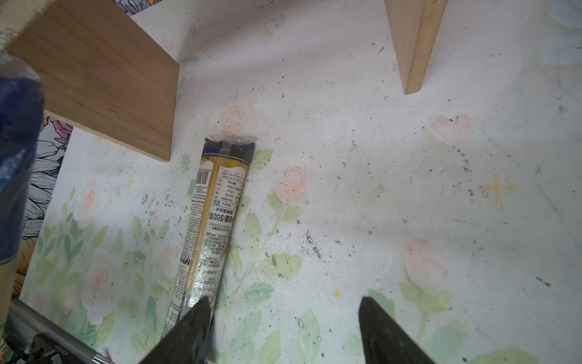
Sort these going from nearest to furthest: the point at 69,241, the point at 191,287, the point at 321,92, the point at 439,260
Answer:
1. the point at 439,260
2. the point at 191,287
3. the point at 321,92
4. the point at 69,241

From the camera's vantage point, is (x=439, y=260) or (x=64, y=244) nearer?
(x=439, y=260)

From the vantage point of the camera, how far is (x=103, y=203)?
0.418 meters

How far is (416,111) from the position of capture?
22.2cm

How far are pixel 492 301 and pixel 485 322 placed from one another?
0.018 meters

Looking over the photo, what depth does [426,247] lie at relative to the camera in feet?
0.638

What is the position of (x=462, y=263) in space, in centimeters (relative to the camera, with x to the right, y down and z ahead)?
(15.9, 5.9, 18.2)

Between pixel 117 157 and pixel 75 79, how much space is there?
0.692ft

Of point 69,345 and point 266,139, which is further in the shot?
point 69,345

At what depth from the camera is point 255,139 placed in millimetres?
301

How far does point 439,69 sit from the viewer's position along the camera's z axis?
0.724 ft

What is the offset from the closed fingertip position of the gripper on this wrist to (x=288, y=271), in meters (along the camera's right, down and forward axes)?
(0.004, 0.037, 0.147)

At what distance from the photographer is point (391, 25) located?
246 mm

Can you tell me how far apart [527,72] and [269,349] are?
0.369 meters

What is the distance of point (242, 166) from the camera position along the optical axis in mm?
279

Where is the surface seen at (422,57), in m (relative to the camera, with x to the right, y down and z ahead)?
(0.123, -0.113, 0.183)

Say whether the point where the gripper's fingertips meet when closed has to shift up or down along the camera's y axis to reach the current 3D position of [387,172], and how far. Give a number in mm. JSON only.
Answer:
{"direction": "up", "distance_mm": 71}

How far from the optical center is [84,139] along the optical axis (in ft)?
1.663

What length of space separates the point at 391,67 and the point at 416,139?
0.092 m

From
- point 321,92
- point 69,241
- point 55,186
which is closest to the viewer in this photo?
point 321,92

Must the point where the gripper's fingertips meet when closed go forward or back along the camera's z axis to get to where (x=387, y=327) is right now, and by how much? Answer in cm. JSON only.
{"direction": "back", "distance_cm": 2.2}

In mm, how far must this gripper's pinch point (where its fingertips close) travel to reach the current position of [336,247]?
144

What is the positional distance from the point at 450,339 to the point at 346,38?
33.3 cm

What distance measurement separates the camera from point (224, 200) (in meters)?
0.264

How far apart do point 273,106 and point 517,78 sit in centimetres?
26.2

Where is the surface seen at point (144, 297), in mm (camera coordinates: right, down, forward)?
(-224, 155, 322)

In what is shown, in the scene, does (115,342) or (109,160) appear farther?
(109,160)
